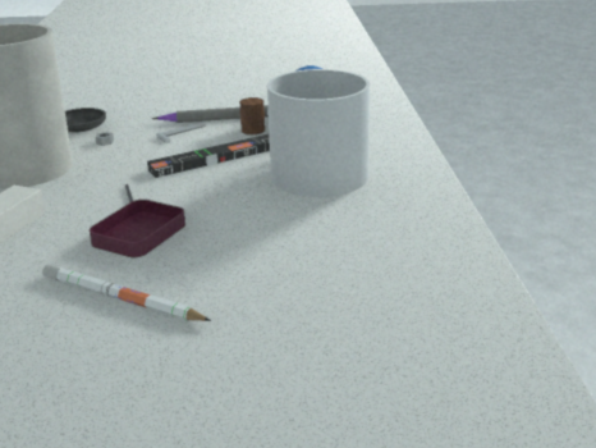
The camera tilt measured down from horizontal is 28°.
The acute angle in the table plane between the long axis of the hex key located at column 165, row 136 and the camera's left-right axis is 37°.
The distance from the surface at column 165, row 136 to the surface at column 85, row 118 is 120mm.
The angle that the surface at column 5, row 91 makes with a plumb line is 0°.
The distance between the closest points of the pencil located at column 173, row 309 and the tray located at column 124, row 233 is 41mm.
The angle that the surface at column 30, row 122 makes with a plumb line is 0°.
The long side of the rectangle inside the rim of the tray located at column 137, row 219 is 62mm.
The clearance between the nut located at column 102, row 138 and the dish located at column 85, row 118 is 27mm.
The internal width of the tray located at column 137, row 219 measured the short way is 49mm.
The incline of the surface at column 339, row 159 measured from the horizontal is 90°.
